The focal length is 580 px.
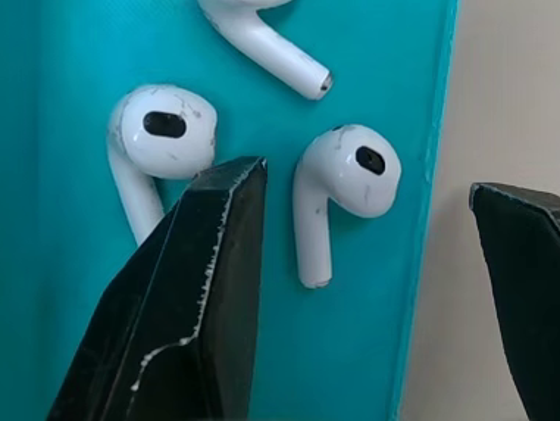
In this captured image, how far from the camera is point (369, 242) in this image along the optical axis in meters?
0.112

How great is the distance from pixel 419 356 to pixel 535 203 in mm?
40

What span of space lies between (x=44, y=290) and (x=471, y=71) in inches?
3.48

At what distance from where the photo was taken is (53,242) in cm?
11.0

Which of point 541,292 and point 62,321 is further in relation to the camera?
point 62,321

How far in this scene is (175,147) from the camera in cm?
9.4

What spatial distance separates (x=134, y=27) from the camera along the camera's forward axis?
102 millimetres

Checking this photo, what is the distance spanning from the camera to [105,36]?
0.102 metres

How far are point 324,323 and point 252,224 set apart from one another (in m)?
0.030

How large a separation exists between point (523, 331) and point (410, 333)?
0.027m

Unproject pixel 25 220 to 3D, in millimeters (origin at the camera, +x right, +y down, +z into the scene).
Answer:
(-43, 1, 104)

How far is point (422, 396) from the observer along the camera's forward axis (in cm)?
11.1

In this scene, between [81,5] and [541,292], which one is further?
[81,5]

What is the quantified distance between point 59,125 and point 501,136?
0.262 ft

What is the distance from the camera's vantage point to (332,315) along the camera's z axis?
0.115 m

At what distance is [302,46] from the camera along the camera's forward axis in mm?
103

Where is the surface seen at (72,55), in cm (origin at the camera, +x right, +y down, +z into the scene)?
(-3.6, -2.7, 10.3)

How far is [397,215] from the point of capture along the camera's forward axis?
11.1 cm

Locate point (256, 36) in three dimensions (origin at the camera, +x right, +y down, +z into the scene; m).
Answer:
(-0.004, -0.029, 0.094)
